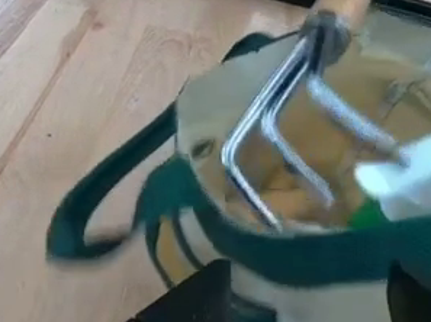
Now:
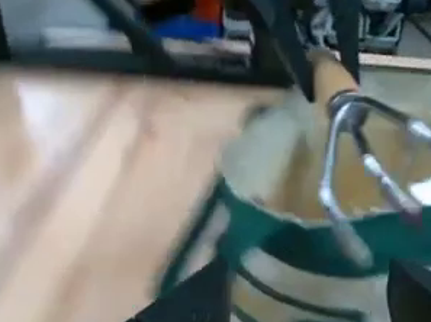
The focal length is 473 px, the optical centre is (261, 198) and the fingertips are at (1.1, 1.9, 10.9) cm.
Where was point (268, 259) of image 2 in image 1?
[196, 224]
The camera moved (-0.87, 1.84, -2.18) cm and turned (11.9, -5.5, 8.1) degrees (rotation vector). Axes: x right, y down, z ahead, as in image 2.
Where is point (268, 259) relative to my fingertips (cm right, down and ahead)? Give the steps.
Match in image 1: (196, 224)
Lens distortion: small
Without the rotation = (196, 224) rotated by (-11.9, 5.5, -8.1) degrees = (252, 330)
Shift in y = 330 - 259 = 71 px
Pixels from centre = 330 - 198 = 132 px
Depth = (focal length * move down - pixels from centre * move ahead) / shift = (473 * 1.84 - 132 * (-2.18)) / 71 = (870.32 - (-287.76)) / 71 = 1158.08 / 71 = 16.3 cm
Right of the camera = (x - centre x) * depth / focal length = (268 - 261) * 16.3 / 473 = 0.2 cm
Down from the camera = (y - centre y) * depth / focal length = (259 - 198) * 16.3 / 473 = 2.1 cm
Offset = (right, down, depth) - fingertips = (0.2, 2.1, 16.3) - (1.1, 1.9, 10.9) = (-0.9, 0.2, 5.4) cm
Would closing now pinch that exact spot? no
